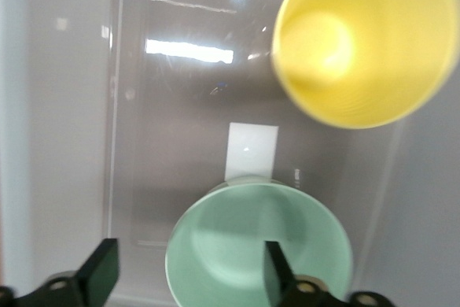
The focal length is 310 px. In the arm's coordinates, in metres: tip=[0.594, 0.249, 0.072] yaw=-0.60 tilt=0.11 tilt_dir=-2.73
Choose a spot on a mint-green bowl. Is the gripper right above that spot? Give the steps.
Mint-green bowl: pixel (216, 244)
Where the gripper would land: (203, 208)
Offset right in the picture ≈ 0.010 m
Offset up in the picture ≈ -0.032 m
Picture right, in the arm's axes = (cos(yaw), sin(yaw)) = (cos(-0.60), sin(-0.60)) = (0.825, -0.565)
Picture up, in the arm's axes = (-sin(yaw), cos(yaw)) = (0.565, 0.825)
Move = offset right × picture right + offset up × picture up = 0.010 × (0.825, -0.565) + (-0.032) × (0.565, 0.825) = (-0.010, -0.032) m
Target = tip + move = (0.594, 0.249) + (-0.010, -0.032) = (0.584, 0.217) m
Length of the move = √((-0.010)² + (-0.032)²) = 0.034 m
Lined up (within 0.02 m)? 0.034 ≥ 0.02, so no
